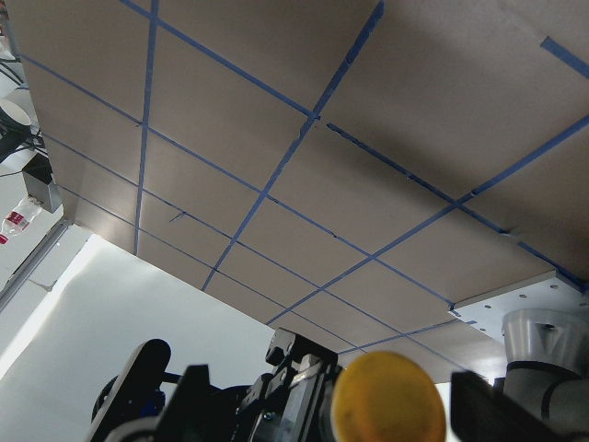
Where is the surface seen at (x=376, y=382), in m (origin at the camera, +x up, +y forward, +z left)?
(-0.050, 0.133, -0.025)

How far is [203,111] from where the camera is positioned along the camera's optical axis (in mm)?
664

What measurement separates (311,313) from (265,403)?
37.90 inches

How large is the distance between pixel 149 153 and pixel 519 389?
2.512 ft

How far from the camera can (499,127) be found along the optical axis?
485mm

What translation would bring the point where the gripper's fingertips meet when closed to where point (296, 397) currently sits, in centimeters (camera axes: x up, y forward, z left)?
(-3.1, 5.5, 1.2)

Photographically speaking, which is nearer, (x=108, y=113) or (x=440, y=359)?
(x=108, y=113)

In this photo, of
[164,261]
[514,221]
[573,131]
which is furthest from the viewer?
[164,261]

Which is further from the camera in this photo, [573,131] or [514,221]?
[514,221]

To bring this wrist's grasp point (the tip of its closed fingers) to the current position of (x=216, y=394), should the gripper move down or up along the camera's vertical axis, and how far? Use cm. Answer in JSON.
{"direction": "down", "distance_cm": 5.6}

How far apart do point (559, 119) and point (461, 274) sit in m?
0.364

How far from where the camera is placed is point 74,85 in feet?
2.428

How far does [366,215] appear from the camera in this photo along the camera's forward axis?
72.0 cm

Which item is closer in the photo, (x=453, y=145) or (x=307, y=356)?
(x=307, y=356)

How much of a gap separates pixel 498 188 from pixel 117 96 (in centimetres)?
61.0

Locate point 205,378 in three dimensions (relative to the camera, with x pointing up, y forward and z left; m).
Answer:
(-0.051, 0.140, 0.030)

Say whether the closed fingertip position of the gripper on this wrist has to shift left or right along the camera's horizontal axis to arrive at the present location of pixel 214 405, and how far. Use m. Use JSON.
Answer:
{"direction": "left", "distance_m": 0.064}

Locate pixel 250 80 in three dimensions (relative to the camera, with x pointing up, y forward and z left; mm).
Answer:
(188, 573, 61)

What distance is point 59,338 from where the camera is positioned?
2.119m

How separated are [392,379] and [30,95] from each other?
3.104 ft

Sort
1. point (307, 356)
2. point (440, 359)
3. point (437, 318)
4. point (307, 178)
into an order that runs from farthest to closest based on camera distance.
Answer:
1. point (440, 359)
2. point (437, 318)
3. point (307, 178)
4. point (307, 356)

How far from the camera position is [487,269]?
71.1 centimetres

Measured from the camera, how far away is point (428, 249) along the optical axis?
728 mm

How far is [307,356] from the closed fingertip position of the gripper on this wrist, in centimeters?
6.9

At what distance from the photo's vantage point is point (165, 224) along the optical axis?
1.077 meters

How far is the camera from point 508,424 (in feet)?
0.363

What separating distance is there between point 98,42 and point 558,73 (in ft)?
1.961
